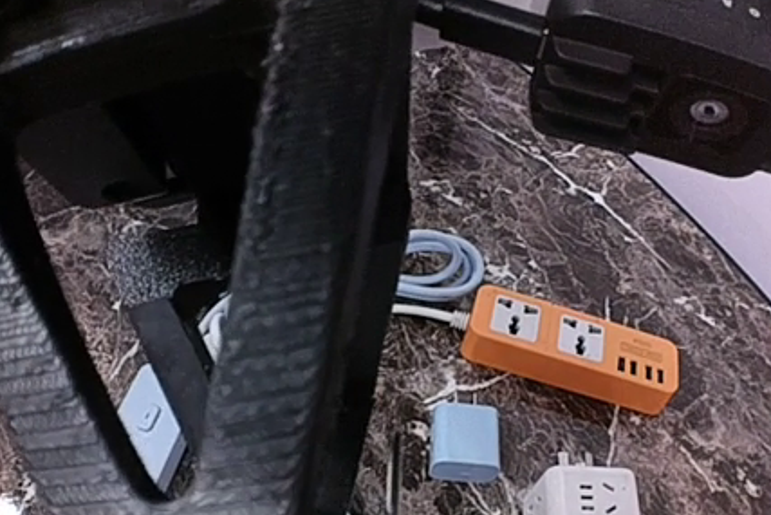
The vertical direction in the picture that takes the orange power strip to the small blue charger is down.
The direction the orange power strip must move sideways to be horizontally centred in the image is left.
